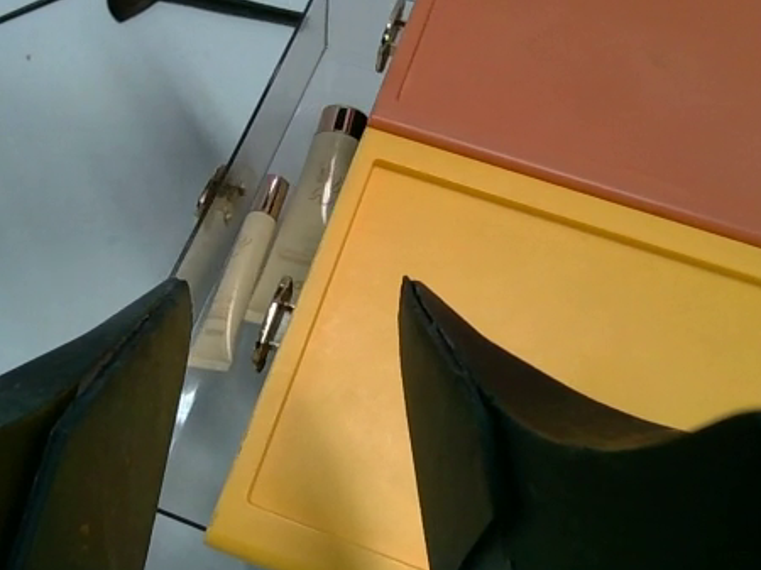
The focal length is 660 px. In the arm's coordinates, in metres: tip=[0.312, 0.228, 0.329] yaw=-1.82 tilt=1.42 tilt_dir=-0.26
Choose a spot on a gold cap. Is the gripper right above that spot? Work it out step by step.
Gold cap: at (339, 119)
Where the gripper would land: (287, 396)
Gap right in the picture ~ 0.029 m
Gap up in the picture ~ 0.207 m
Picture right, in the arm's axes = (cos(yaw), sin(yaw)) = (cos(-1.82), sin(-1.82)) = (-0.247, -0.969)
Picture up, in the arm's axes = (-sin(yaw), cos(yaw)) = (0.969, -0.247)
Move = gap right * picture right + gap up * picture up = 0.029 * (-0.247, -0.969) + 0.207 * (0.969, -0.247) = (0.193, -0.079) m
New position = tip + move = (0.312, 0.228) + (0.193, -0.079) = (0.505, 0.149) m
Length of the move = sqrt(0.193**2 + (-0.079)**2) = 0.209 m
Lined up (within 0.02 m)? 0.209 >= 0.02, so no
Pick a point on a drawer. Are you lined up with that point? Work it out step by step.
Drawer: at (662, 76)
Where the gripper would land: (287, 396)
Gap right in the picture ~ 0.159 m
Gap up in the picture ~ 0.140 m
Picture right, in the arm's axes = (cos(yaw), sin(yaw)) = (cos(-1.82), sin(-1.82)) = (-0.247, -0.969)
Picture up, in the arm's axes = (-sin(yaw), cos(yaw)) = (0.969, -0.247)
Move = gap right * picture right + gap up * picture up = 0.159 * (-0.247, -0.969) + 0.140 * (0.969, -0.247) = (0.096, -0.189) m
New position = tip + move = (0.312, 0.228) + (0.096, -0.189) = (0.408, 0.039) m
Length of the move = sqrt(0.096**2 + (-0.189)**2) = 0.212 m
Lined up (within 0.02 m)? 0.212 >= 0.02, so no
